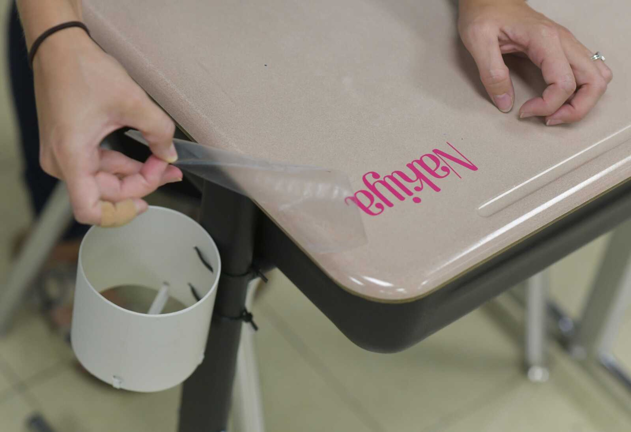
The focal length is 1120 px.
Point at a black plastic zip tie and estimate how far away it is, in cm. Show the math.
Position in the image: (242, 318)
Edge pixels: (217, 314), (258, 326)
Apparent span = sqrt((258 - 217)^2 + (326 - 314)^2) = 43 px
True span ≈ 3.6 cm
Depth = focal length * true span / apparent span = 1120 * 3.6 / 43 = 93.8 cm
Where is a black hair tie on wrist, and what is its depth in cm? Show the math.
Position in the image: (50, 33)
Edge pixels: (28, 52), (79, 21)
Apparent span = sqrt((79 - 28)^2 + (52 - 21)^2) = 60 px
True span ≈ 4.3 cm
Depth = focal length * true span / apparent span = 1120 * 4.3 / 60 = 80.3 cm
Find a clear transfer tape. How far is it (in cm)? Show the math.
Position in the image: (283, 193)
Edge pixels: (129, 131), (364, 231)
Apparent span = sqrt((364 - 129)^2 + (231 - 131)^2) = 255 px
True span ≈ 18.3 cm
Depth = focal length * true span / apparent span = 1120 * 18.3 / 255 = 80.4 cm
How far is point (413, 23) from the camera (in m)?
0.968
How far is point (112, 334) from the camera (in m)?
0.859
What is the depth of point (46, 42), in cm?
81.2
